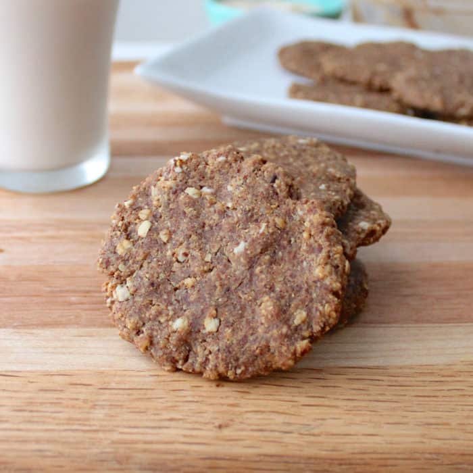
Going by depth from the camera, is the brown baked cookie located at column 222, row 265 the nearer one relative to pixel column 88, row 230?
yep

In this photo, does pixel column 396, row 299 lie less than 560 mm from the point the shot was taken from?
yep

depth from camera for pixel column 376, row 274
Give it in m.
0.359 m

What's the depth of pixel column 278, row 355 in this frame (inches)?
11.7 in

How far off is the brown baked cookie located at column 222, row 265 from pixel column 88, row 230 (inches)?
3.5 in

